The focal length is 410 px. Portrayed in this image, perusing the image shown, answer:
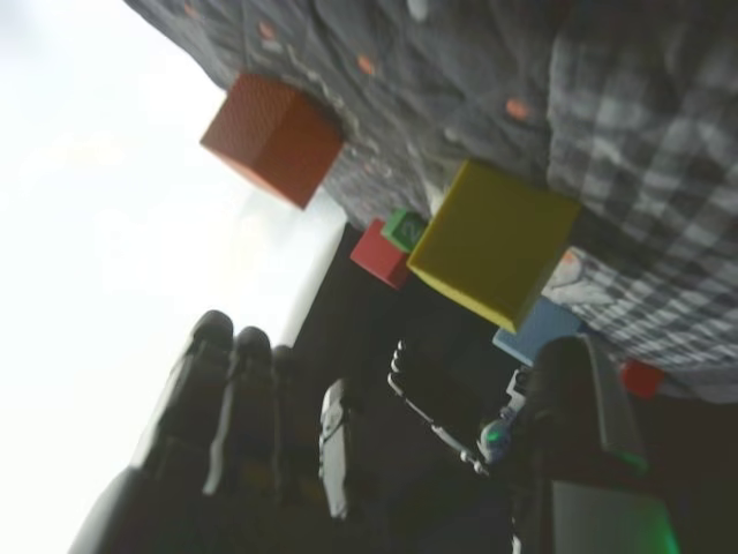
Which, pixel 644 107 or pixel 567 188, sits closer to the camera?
pixel 644 107

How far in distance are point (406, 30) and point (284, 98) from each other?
0.109m

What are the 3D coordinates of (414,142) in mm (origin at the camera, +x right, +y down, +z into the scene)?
(16, -74, 173)

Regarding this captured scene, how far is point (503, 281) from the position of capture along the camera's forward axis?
14.7cm

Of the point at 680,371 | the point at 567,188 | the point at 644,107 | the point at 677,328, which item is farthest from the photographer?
the point at 680,371

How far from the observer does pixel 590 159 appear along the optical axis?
0.368ft

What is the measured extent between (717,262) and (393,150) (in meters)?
0.143

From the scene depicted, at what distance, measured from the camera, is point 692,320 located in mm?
165

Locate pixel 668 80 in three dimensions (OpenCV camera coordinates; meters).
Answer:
(0.058, -0.047, 0.077)

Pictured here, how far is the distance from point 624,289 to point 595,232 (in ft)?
0.159

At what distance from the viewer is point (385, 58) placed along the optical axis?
12.6 cm

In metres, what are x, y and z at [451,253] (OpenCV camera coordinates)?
(0.028, -0.023, 0.155)

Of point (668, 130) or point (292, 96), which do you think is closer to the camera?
point (668, 130)

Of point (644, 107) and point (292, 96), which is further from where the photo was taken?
point (292, 96)

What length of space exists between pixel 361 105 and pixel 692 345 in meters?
0.195

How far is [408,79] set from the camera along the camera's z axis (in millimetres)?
128

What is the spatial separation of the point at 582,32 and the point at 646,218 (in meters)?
0.065

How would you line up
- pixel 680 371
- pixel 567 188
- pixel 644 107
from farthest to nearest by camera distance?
pixel 680 371 > pixel 567 188 > pixel 644 107

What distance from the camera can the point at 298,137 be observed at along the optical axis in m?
0.211

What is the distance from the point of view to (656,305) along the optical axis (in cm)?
17.5

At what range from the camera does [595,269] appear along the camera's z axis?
0.185 m

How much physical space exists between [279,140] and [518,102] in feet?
0.439

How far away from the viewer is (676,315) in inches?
6.73
